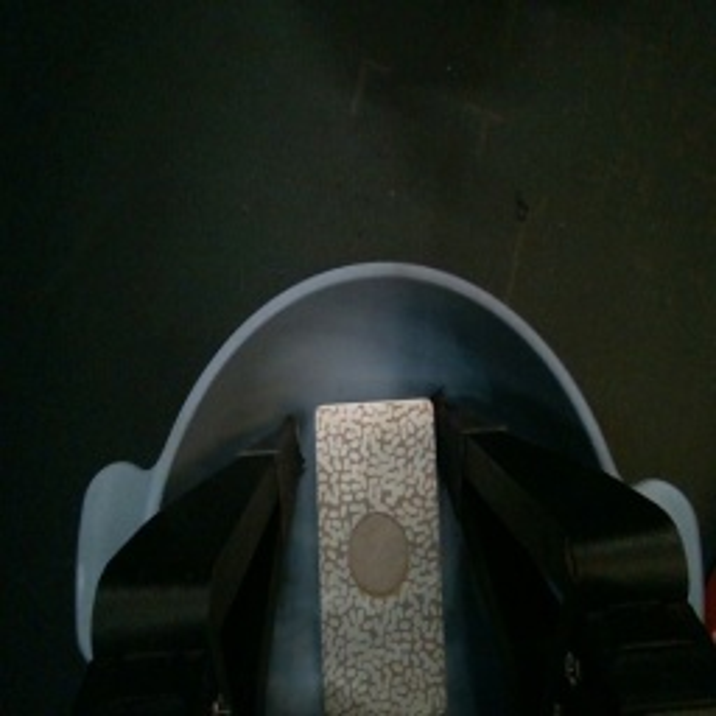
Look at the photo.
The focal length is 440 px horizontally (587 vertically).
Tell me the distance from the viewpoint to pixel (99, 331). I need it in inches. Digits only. 6.2
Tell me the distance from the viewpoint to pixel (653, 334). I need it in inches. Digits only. 6.1
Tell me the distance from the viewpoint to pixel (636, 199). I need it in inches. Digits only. 6.2
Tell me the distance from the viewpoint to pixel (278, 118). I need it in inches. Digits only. 6.3
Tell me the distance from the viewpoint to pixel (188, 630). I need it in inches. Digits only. 2.7
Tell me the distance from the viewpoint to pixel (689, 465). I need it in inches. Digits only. 6.0
